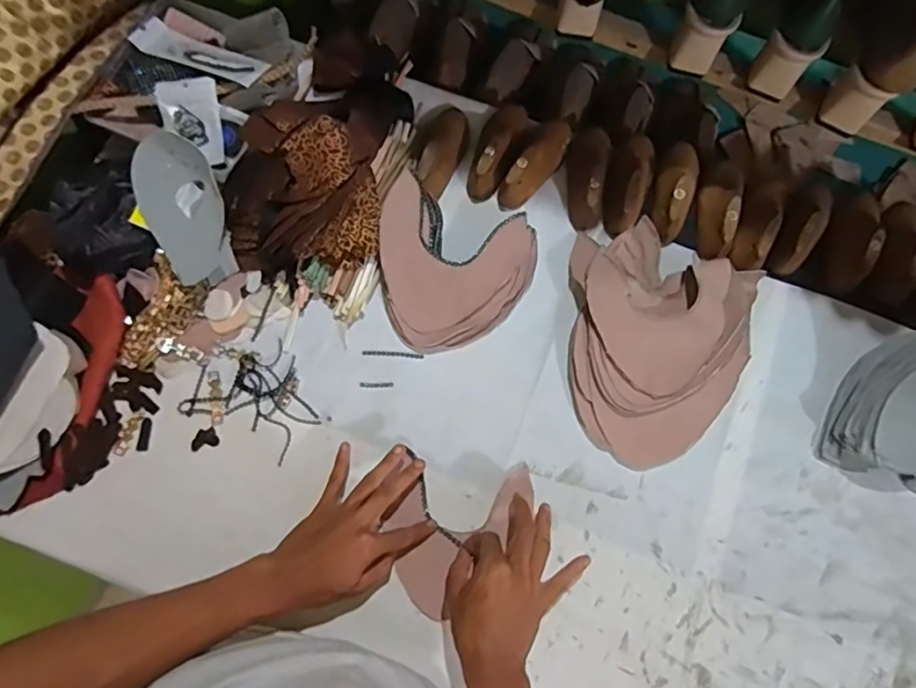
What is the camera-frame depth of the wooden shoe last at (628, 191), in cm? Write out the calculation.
Edge pixels: (642, 133), (610, 237)
Real size across the view: about 13.3 cm
Size in the image = sqrt((642 - 610)^2 + (237 - 133)^2) = 109 px
Focal length: about 570 px
Distance = focal length * real size / size in the image = 570 * 13.3 / 109 = 69.6 cm
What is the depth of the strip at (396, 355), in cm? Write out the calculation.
Edge pixels: (362, 352), (424, 356)
Real size across the view: about 7.2 cm
Size in the image = sqrt((424 - 362)^2 + (356 - 352)^2) = 62 px
Distance = focal length * real size / size in the image = 570 * 7.2 / 62 = 66.2 cm
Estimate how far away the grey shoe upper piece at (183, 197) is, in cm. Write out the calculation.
Edge pixels: (150, 133), (212, 274)
Real size across the view: about 17.3 cm
Size in the image = sqrt((212 - 150)^2 + (274 - 133)^2) = 154 px
Distance = focal length * real size / size in the image = 570 * 17.3 / 154 = 64.0 cm
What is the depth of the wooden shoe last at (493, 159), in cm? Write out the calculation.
Edge pixels: (516, 104), (472, 201)
Real size across the view: about 13.3 cm
Size in the image = sqrt((516 - 472)^2 + (201 - 104)^2) = 107 px
Distance = focal length * real size / size in the image = 570 * 13.3 / 107 = 70.9 cm
